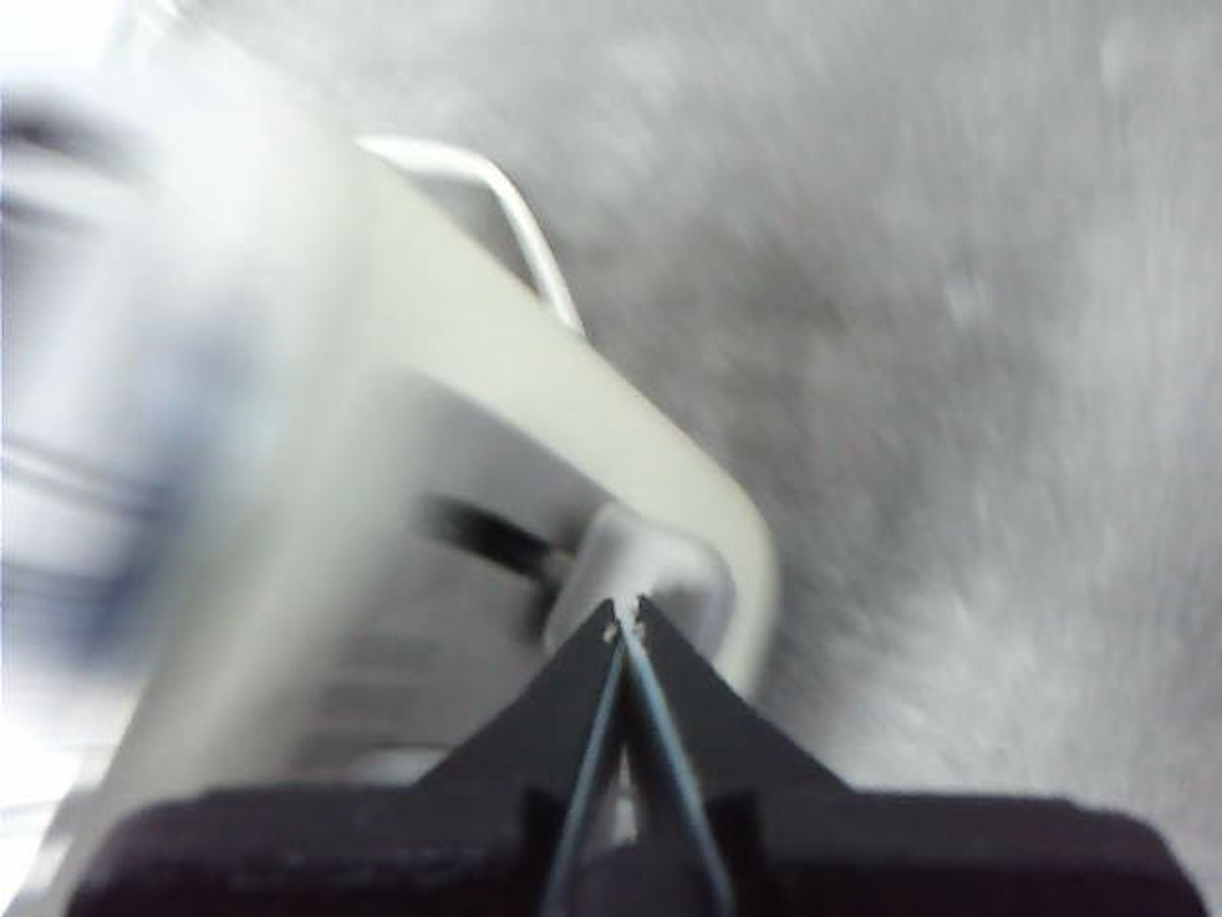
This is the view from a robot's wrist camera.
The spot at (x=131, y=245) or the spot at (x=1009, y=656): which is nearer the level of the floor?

spot at (x=1009, y=656)

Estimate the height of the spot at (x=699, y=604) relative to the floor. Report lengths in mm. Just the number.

86

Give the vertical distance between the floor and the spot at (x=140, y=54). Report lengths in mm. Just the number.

199

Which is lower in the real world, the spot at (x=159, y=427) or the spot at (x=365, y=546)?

spot at (x=365, y=546)

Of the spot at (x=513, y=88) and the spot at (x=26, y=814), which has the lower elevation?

spot at (x=513, y=88)

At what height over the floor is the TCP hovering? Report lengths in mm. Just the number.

127

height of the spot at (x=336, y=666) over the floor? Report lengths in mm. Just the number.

153

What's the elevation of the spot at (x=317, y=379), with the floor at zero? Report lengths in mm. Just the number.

174

